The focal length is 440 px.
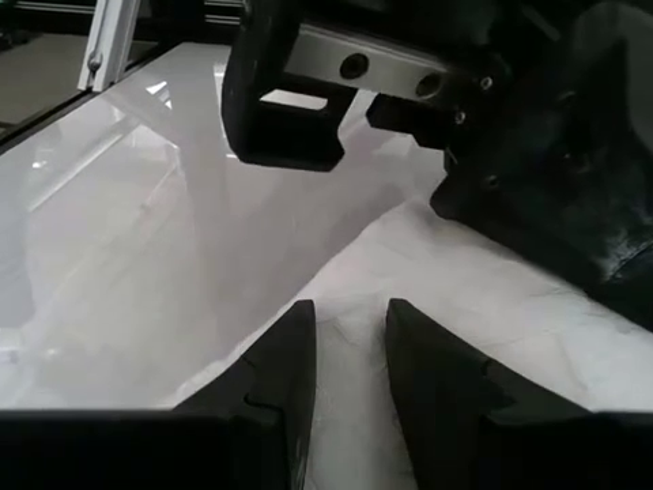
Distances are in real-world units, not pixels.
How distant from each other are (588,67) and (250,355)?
0.089 m

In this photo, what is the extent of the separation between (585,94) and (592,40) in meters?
0.011

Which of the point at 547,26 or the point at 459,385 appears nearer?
the point at 459,385

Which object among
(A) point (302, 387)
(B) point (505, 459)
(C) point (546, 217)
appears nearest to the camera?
(B) point (505, 459)

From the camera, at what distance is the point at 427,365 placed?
7.7 cm

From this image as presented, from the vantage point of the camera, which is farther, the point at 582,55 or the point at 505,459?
the point at 582,55

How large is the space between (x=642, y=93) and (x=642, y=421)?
0.080m

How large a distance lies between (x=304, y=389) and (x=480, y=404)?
0.100 ft

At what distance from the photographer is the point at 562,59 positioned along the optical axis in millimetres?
97

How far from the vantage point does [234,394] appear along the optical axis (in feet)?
0.201

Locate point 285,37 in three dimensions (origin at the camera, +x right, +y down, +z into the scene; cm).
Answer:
(-0.8, -4.1, 8.8)

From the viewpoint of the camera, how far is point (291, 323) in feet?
0.292

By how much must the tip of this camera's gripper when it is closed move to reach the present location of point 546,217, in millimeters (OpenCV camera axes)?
(48, -26, 0)

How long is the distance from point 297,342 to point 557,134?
0.249ft

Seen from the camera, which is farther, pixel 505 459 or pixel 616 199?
pixel 616 199

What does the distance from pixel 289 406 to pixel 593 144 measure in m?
0.086

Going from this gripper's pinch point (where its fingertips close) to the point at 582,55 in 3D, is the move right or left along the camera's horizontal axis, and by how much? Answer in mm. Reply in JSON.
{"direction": "right", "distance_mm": 48}

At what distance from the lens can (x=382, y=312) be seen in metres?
0.118

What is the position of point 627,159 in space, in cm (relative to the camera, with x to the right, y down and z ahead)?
(6.3, -1.8, 9.4)

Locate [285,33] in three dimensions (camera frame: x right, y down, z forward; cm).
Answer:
(-0.8, -4.2, 8.7)

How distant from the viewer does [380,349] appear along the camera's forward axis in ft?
0.363

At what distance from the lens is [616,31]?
0.296 ft

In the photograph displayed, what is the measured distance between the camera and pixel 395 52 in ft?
0.317

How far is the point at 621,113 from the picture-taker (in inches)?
3.62

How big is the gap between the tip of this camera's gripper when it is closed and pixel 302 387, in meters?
0.035

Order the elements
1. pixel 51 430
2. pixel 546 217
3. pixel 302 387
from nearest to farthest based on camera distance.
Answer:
1. pixel 51 430
2. pixel 302 387
3. pixel 546 217
